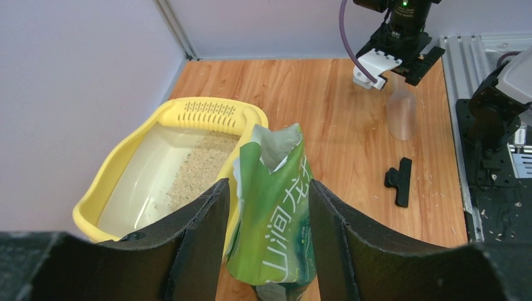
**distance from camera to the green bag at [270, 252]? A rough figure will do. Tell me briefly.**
31 cm from the camera.

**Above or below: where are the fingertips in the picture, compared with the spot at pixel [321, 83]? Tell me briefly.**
In the picture, the fingertips are below the spot at pixel [321, 83].

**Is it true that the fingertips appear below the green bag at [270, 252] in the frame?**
No.

